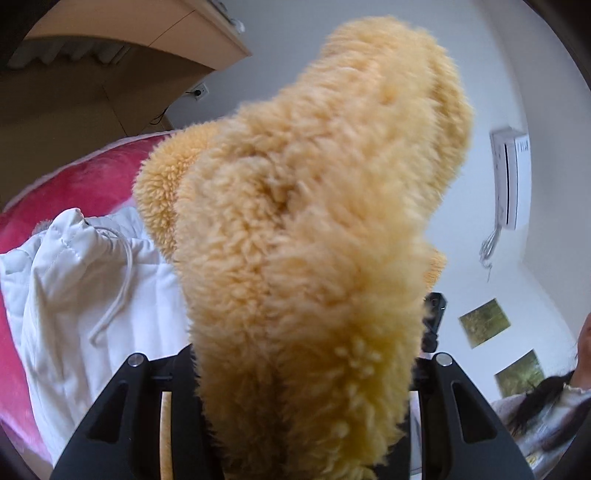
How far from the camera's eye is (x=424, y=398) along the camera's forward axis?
0.062 metres

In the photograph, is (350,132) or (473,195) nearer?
(350,132)

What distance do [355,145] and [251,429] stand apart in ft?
0.266

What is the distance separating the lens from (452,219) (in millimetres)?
954

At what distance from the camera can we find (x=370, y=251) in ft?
0.161

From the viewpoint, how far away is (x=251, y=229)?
5.7 centimetres

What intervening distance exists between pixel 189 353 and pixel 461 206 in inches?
49.09

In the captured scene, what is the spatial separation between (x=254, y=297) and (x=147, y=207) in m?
0.084

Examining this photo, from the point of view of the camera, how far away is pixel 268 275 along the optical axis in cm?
5.6

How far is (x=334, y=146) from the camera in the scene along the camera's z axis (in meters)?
0.053

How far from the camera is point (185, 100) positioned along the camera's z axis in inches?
41.57

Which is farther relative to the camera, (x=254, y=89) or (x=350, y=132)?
(x=254, y=89)

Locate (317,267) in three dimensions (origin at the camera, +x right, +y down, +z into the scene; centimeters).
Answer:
(0.6, 0.5, 5.1)

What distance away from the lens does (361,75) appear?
54mm

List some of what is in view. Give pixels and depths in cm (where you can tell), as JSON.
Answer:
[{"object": "drawstring", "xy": [129, 271]}, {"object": "wooden cabinet", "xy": [155, 41]}, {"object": "air conditioner", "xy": [512, 177]}, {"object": "yellow fleece garment", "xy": [310, 229], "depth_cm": 5.3}, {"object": "pink blanket", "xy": [85, 181]}]

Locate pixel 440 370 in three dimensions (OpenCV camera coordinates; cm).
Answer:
(5.6, 4.6, 6.2)

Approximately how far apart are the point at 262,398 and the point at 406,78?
0.106m

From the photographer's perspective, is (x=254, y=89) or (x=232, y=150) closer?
(x=232, y=150)
